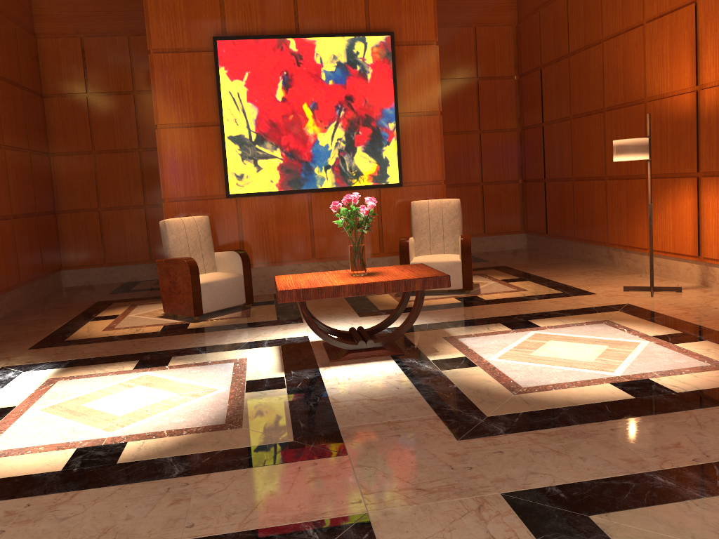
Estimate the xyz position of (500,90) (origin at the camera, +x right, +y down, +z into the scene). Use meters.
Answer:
(2.17, -2.38, 9.58)

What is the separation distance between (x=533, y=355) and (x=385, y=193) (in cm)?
351

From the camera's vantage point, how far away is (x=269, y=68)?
268 inches

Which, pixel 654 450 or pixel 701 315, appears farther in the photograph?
pixel 701 315

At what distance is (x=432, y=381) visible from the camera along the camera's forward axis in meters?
3.67

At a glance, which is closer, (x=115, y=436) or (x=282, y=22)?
(x=115, y=436)

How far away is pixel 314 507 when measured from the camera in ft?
7.61

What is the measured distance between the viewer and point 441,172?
7.29 m

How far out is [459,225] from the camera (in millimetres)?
6738

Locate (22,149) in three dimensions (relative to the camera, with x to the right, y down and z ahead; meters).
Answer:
(-4.18, -1.19, 7.72)

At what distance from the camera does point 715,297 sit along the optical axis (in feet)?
17.9

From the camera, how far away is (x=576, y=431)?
2.83m

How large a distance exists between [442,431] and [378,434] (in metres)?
0.30

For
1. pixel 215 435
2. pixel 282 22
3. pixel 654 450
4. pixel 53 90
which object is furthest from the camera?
pixel 53 90

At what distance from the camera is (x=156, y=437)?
3.09m

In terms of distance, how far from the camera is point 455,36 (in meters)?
9.40

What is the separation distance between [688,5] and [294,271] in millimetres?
4788

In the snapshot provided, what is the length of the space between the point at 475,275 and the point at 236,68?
3647 mm

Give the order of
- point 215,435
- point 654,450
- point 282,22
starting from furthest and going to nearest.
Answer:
point 282,22
point 215,435
point 654,450

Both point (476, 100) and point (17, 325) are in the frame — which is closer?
point (17, 325)

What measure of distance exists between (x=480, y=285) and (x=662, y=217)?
198cm

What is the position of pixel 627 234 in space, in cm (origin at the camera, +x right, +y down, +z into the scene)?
(304, -12, 707)

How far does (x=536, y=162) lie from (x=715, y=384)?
626 centimetres
